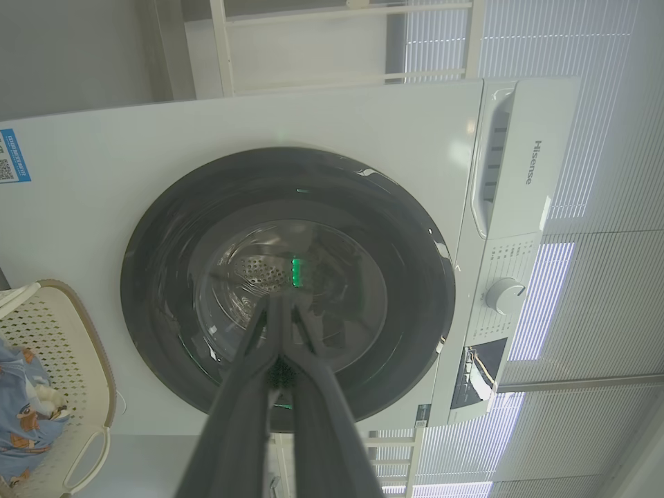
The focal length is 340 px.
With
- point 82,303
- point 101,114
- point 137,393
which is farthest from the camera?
point 137,393

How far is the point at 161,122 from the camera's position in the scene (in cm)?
40.0

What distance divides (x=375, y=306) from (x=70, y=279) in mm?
473

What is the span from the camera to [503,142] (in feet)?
1.50

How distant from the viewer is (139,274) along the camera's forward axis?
44.5 centimetres

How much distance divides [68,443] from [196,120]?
543 mm

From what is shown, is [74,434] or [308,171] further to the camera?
[74,434]

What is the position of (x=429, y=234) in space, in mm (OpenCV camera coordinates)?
(124, -18, 458)

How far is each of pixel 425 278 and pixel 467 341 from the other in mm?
177

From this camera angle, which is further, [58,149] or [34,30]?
[34,30]

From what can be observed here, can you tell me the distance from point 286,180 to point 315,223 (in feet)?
0.27

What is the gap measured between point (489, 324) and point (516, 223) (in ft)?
0.57

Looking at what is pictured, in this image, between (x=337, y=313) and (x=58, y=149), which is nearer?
(x=58, y=149)

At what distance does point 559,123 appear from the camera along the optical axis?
46.1 cm

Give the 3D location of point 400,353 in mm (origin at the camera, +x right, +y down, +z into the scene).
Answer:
(107, 164, 544)

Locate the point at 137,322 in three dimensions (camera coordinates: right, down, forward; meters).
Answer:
(-0.289, 0.110, 0.471)

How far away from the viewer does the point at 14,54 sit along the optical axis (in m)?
0.54

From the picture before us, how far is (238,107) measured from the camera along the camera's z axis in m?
0.40

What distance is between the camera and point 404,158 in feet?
1.47

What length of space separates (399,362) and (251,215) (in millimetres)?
326

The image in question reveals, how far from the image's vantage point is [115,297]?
490 mm

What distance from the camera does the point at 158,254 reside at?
1.444 feet

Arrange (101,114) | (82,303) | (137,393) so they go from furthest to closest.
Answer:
(137,393) > (82,303) > (101,114)
